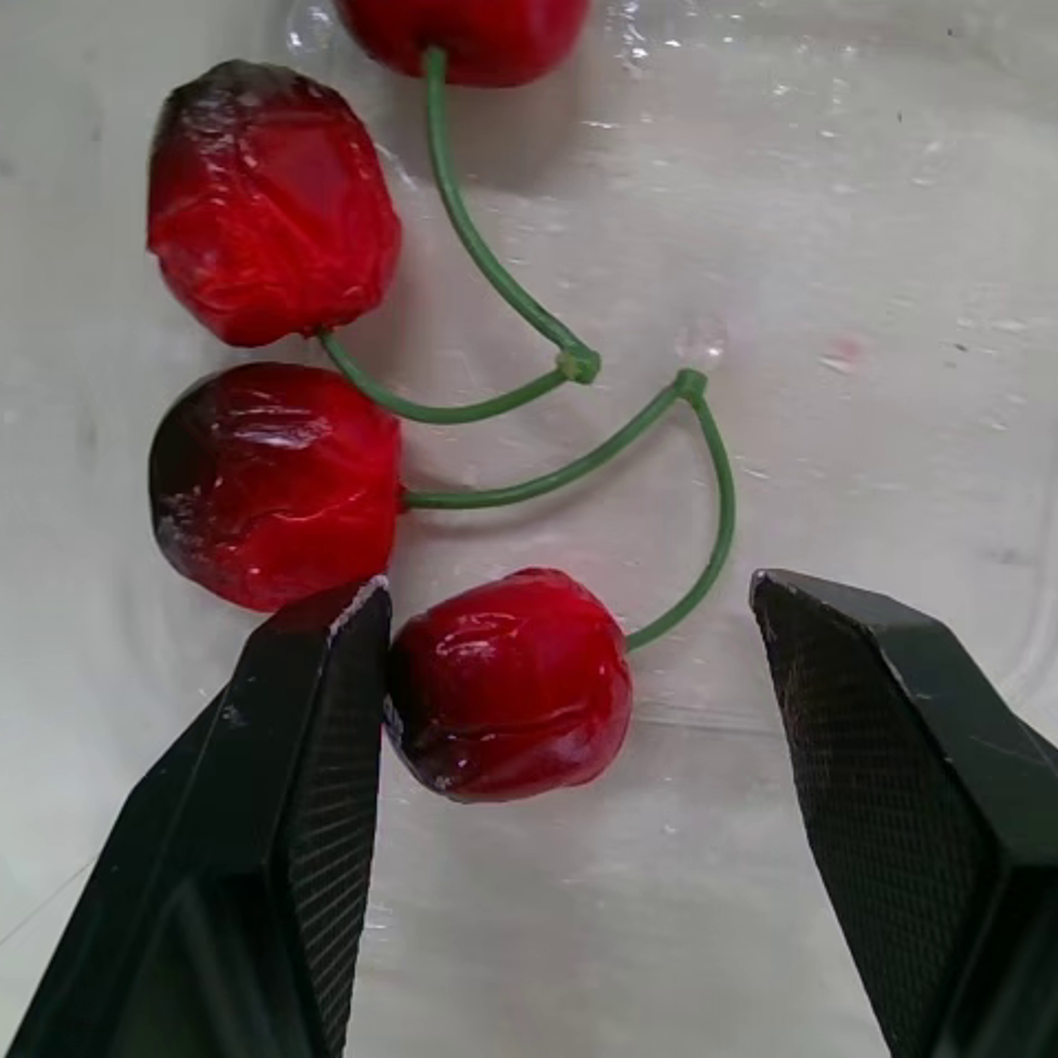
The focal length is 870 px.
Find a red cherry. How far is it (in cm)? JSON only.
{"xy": [274, 225], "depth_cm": 8.8}
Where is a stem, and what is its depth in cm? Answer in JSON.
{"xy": [437, 65], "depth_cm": 9.7}
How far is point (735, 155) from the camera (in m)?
0.107
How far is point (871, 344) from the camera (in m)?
0.109
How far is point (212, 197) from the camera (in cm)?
8.6
